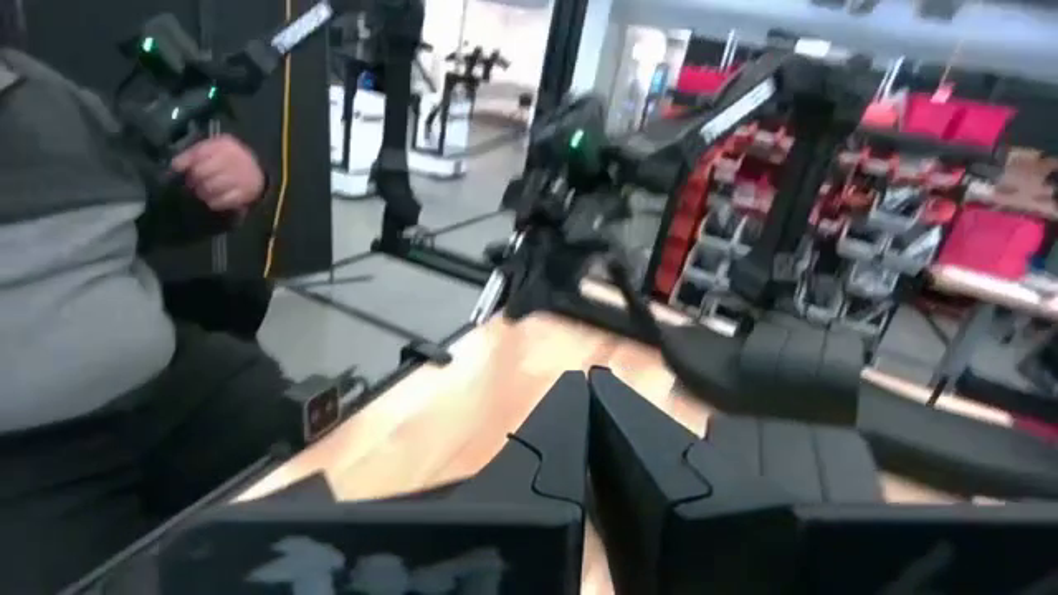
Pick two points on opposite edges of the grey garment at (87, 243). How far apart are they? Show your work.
Actual span ≈ 35.8 cm
Opposite edges: (87, 95), (87, 412)
Span in pixels = 412 - 95 = 317 px
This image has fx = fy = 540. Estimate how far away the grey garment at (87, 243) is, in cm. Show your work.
Depth = focal length * actual span / span in pixels = 540 * 35.8 / 317 = 61.0 cm
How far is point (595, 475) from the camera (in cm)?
8.9
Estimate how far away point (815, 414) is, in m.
0.35
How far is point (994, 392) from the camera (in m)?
1.89
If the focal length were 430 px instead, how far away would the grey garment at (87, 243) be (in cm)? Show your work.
Depth = focal length * actual span / span in pixels = 430 * 35.8 / 317 = 48.6 cm
